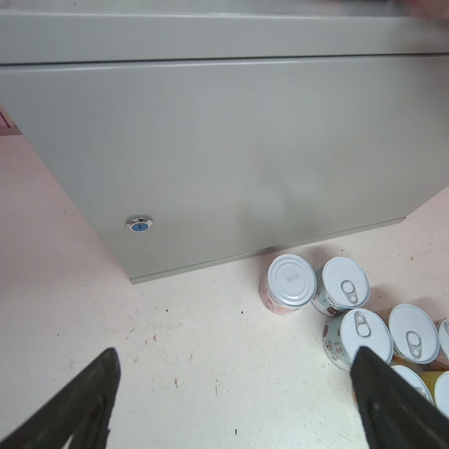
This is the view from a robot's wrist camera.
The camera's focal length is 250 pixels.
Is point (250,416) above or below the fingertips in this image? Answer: below
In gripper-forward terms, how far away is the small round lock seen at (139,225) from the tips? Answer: 16.8cm
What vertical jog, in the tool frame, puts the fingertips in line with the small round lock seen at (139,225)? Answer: 3.2cm down
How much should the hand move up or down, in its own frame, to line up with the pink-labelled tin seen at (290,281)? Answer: 15.5cm down
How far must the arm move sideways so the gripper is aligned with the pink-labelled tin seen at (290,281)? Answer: 8.4cm right
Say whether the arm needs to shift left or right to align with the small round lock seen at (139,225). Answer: left
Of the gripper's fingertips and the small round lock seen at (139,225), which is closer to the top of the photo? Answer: the small round lock seen at (139,225)
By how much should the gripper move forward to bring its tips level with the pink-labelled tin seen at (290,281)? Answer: 23.1cm
